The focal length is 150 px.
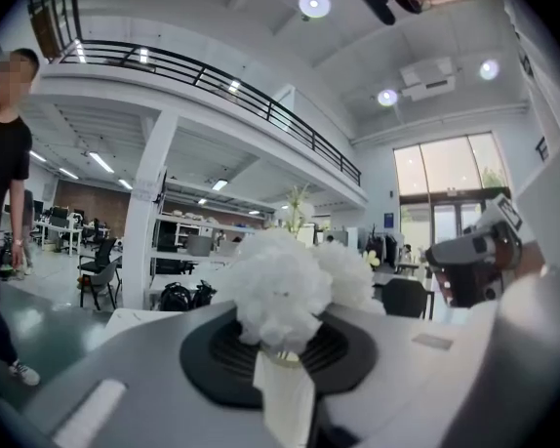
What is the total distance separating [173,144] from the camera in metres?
2.269

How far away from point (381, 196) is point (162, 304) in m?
5.727

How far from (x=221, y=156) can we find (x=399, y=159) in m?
5.462

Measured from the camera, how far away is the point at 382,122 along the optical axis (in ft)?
13.559

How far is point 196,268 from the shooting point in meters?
3.011

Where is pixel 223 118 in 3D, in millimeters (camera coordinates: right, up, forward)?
(-742, 1432, 1659)

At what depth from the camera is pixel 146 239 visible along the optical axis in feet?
3.928

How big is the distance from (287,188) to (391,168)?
141.07 inches

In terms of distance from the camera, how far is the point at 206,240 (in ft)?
5.533

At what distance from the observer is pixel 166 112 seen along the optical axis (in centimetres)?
117.6

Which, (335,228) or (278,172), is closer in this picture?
(278,172)

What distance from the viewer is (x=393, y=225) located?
12.780ft

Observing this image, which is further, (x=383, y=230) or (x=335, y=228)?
(x=335, y=228)

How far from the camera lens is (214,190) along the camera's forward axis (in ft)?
5.927

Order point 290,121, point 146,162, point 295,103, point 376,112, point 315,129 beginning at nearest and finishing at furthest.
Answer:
point 146,162 → point 290,121 → point 295,103 → point 315,129 → point 376,112

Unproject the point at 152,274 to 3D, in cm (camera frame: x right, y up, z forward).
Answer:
(-177.8, -71.5, 158.9)

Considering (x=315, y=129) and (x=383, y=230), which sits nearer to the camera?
(x=315, y=129)

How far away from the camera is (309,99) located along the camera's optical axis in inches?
131.42

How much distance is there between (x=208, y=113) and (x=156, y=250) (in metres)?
1.823

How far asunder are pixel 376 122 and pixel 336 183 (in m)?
3.753

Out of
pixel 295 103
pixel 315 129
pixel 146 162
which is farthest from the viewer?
pixel 315 129

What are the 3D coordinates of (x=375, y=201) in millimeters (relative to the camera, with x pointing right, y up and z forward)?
(3137, 742, 4390)

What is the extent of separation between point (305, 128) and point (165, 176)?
10.521 ft
